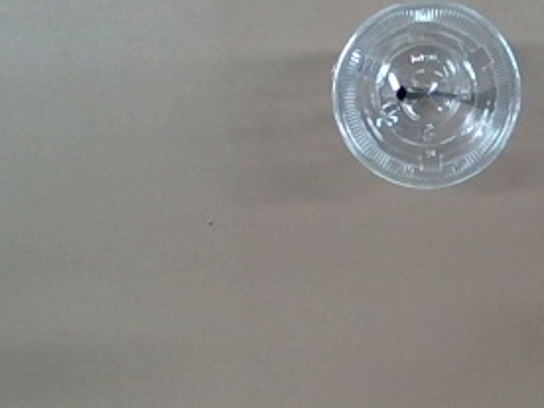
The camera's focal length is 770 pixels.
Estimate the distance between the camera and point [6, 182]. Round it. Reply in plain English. Looking through the camera, point [6, 182] is about 59 centimeters away.
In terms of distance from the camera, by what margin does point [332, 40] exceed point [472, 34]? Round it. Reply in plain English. With point [472, 34] set to zero depth, point [332, 40] sits at 15 centimeters.
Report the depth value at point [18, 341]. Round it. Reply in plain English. Looking through the camera, point [18, 341] is about 61 centimeters away.
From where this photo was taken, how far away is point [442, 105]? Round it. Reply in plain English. From the viewpoint of this photo, point [442, 105] is 40 centimeters away.
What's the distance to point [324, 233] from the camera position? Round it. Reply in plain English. The camera's distance to point [324, 233] comes out to 56 centimeters.
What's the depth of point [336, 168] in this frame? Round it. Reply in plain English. The camera's distance to point [336, 168] comes out to 55 centimeters.
